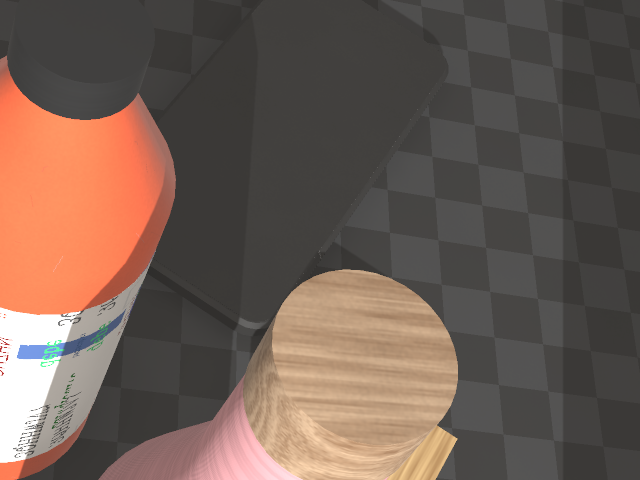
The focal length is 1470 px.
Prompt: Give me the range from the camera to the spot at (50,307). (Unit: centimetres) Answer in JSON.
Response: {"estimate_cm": 35.2}

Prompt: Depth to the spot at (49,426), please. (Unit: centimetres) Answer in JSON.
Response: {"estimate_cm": 41.5}

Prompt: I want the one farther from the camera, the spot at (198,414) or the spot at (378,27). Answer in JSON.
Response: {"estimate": "spot at (378,27)"}

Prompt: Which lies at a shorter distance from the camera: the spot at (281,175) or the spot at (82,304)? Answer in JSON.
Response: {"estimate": "spot at (82,304)"}

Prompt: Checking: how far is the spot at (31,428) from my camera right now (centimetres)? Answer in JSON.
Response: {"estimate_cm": 41.1}

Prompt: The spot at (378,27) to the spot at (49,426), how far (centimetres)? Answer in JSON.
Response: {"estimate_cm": 23.1}

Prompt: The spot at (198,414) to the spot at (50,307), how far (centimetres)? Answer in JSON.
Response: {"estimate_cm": 12.8}

